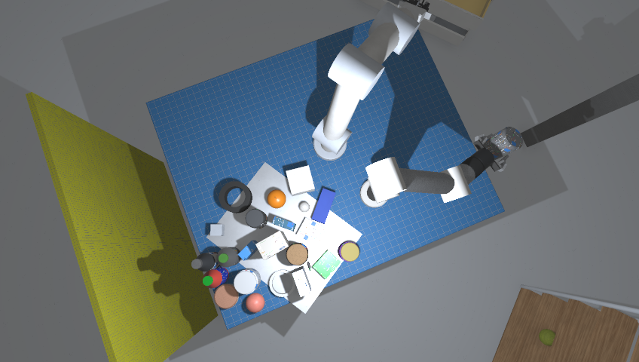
### Out of the jar seen at (504, 142) and the box seen at (326, 264), which is closer in? Tell me briefly.
Should be the jar.

### Measure the jar seen at (504, 142) to the box seen at (326, 264), straight line. Measure in m. Tell me briefly.
0.71 m or so.

### Where along the depth axis is the spot at pixel (191, 244), counting from the camera (m)? Tell me briefly.
2.16 m.

### I'd like to know which is nearer the camera: the spot at pixel (201, 48) or the spot at pixel (187, 249). Tell me briefly.
The spot at pixel (187, 249) is closer.

### I'm checking: the spot at pixel (298, 346) further than 1 m from the camera?
Yes

### Tell me how far into the scene the spot at pixel (466, 301) sits, measured from the camera. Measure in m. Tell me briefly.
I'd say 2.18 m.

### Length of the straight line joining the spot at pixel (230, 288) and the spot at pixel (298, 346) (m)? Tell me briefly.
Roughly 0.95 m in a straight line.

